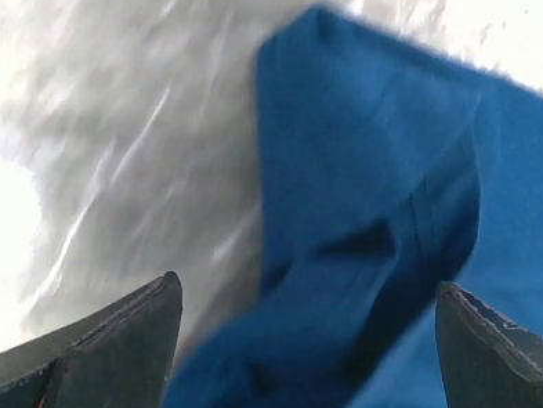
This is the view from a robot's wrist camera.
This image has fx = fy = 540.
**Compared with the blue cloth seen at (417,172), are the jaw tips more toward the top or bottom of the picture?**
Bottom

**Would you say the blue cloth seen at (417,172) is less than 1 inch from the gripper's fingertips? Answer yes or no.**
No

